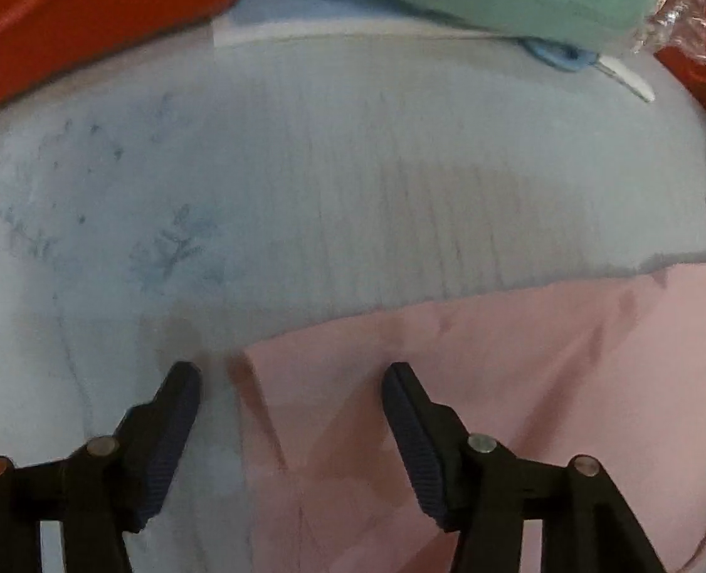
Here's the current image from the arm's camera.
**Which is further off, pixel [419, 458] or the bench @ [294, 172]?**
The bench @ [294, 172] is the more distant one.

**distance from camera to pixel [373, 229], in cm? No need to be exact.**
It's 14 cm away.

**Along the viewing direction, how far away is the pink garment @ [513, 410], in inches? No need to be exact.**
It's 5 in away.

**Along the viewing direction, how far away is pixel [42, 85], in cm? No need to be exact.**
Approximately 12 cm.

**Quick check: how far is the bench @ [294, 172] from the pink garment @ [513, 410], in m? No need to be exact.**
Just about 0.12 m.

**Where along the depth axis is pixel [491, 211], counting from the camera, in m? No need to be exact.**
Somewhere near 0.15 m.

